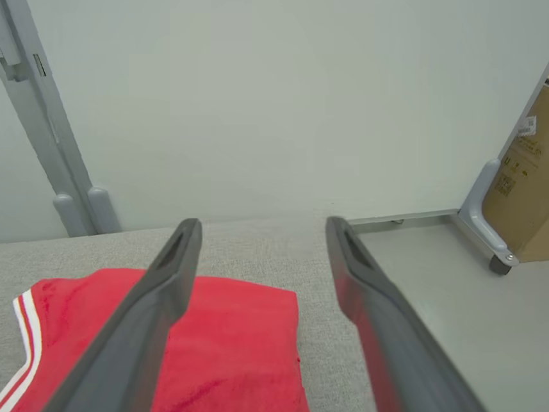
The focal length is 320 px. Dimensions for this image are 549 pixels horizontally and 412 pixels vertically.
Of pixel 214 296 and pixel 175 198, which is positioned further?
pixel 175 198

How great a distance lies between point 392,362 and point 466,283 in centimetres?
85.2

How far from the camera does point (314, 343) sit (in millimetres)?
261

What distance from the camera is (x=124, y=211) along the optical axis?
677 mm

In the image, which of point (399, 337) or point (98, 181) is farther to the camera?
point (98, 181)

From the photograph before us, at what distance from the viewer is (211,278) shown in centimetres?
25.3

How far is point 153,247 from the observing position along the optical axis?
0.32 m

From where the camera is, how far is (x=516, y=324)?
0.71 m

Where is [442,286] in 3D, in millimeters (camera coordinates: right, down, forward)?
(395, 188, 770)

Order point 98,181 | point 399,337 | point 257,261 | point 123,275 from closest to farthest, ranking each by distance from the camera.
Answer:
point 399,337
point 123,275
point 257,261
point 98,181

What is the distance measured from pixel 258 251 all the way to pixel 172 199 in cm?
41.3

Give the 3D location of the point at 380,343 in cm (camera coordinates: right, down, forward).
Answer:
(2.3, 2.9, 6.9)

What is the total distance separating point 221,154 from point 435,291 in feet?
1.91

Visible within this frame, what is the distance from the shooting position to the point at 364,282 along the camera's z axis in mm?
81

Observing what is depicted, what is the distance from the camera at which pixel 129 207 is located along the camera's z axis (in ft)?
2.22

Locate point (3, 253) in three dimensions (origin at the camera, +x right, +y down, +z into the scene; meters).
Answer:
(-0.264, 0.047, 0.284)

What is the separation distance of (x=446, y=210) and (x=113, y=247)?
0.81 m

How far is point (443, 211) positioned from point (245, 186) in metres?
0.53

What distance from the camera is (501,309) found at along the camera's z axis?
0.74 metres

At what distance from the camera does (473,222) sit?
33.15 inches

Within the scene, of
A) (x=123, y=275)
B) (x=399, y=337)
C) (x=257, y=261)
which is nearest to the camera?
(x=399, y=337)

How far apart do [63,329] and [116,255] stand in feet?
0.37

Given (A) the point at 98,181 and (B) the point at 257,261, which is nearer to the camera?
(B) the point at 257,261
